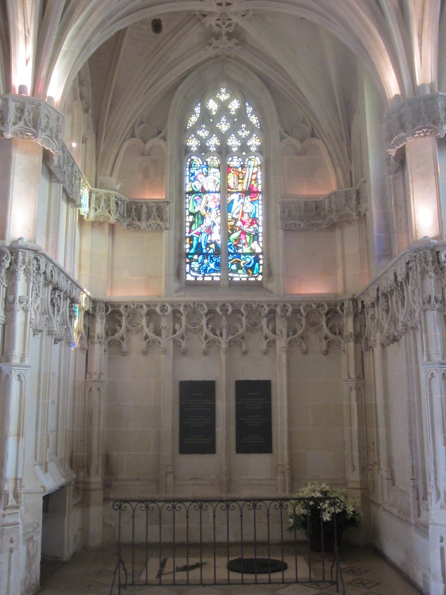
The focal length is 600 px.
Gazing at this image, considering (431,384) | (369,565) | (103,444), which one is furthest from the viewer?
(103,444)

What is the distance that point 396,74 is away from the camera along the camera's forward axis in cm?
859

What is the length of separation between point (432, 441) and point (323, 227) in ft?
18.4

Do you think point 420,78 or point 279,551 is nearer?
point 420,78

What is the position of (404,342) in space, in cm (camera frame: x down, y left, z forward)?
(64, -258, 849)

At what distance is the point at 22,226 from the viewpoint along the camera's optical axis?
8.00 metres

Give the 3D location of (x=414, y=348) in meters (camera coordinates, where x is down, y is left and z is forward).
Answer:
(0.70, -2.60, 8.09)

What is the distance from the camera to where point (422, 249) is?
7609 mm

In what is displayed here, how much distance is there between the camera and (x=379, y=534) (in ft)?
31.5

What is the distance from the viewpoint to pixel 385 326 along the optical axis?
933 centimetres

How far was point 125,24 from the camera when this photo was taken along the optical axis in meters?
10.2

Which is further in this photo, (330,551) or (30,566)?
(330,551)

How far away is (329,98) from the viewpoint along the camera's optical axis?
39.1ft

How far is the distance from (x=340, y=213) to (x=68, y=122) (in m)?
5.31

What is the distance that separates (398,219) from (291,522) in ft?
17.4

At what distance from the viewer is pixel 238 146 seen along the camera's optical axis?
498 inches

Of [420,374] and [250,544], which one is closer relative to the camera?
[420,374]

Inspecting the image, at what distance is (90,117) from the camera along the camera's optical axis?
11719 mm

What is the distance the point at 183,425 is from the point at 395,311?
4.64 metres

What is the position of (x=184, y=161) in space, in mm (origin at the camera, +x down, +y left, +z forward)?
(-2876, 805, 12594)

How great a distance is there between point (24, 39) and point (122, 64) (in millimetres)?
3804

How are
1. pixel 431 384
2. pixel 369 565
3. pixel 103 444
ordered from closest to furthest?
pixel 431 384, pixel 369 565, pixel 103 444

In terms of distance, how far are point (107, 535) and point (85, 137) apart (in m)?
7.40
